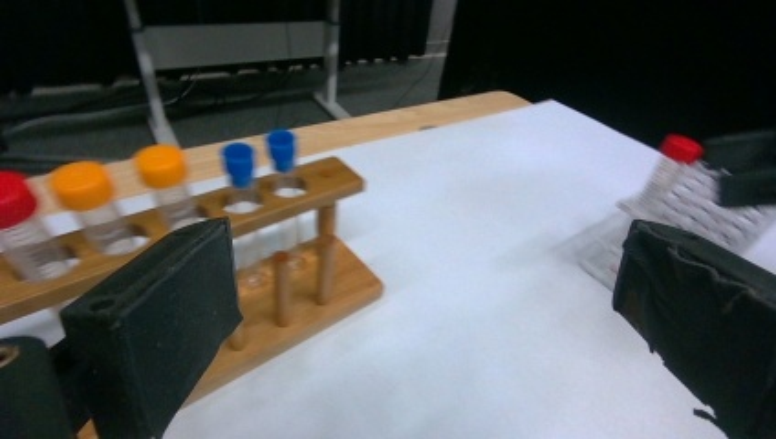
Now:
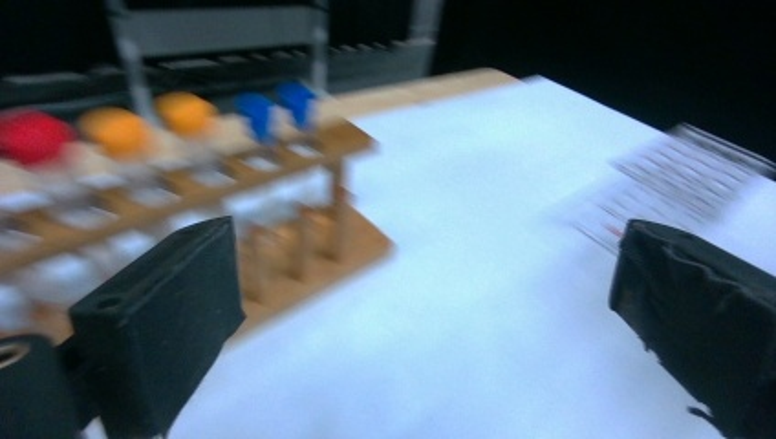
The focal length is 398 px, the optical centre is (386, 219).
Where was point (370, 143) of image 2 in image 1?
[358, 181]
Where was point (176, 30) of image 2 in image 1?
[193, 45]
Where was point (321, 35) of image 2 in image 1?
[335, 50]
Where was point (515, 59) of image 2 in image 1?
[528, 77]
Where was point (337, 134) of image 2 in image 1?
[324, 173]
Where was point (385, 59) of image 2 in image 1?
[398, 72]
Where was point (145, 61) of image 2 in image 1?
[160, 74]
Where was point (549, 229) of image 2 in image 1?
[551, 267]
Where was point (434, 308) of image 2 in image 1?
[423, 355]
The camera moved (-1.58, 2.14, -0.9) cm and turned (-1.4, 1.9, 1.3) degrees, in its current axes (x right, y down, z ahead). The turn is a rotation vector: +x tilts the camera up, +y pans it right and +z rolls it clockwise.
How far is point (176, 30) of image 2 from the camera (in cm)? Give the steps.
In image 1: (193, 45)
Lens distortion: small
Without the rotation = (193, 45) rotated by (1.4, -1.9, -1.3) degrees = (170, 35)
Shift in x = 170 − 176 = -6 px, too small to triangulate
Depth by eye ≈ 143.8 cm
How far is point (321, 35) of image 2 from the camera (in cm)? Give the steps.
In image 1: (335, 50)
Lens distortion: small
Without the rotation = (335, 50) rotated by (1.4, -1.9, -1.3) degrees = (317, 39)
Shift in x = 317 − 321 = -4 px, too small to triangulate
Depth by eye ≈ 169.8 cm
